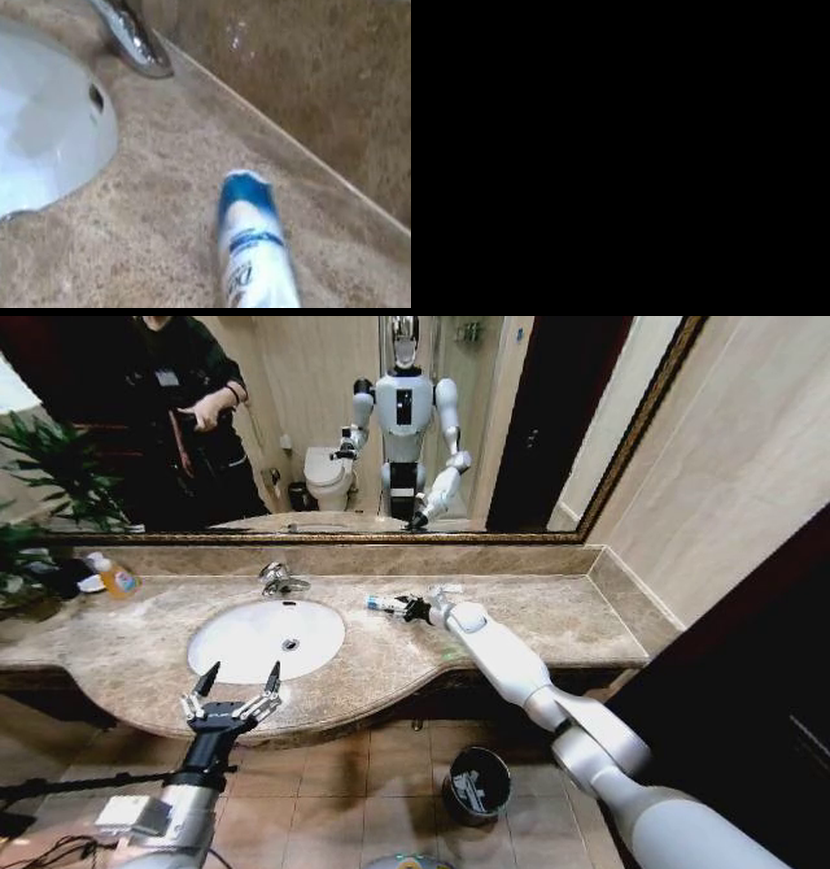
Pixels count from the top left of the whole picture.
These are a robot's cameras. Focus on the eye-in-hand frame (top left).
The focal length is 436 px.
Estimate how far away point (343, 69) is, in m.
0.368
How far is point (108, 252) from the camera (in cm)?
26.8
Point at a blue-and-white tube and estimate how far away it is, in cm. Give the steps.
Pixel: (255, 281)
Opposite edges: (222, 289), (295, 281)
Apparent span = √((295 − 222)² + (289 − 281)²) = 73 px
Physical span ≈ 3.7 cm
Distance = focal length × physical span / apparent span = 436 × 3.7 / 73 = 22.1 cm
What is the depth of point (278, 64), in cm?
42.8
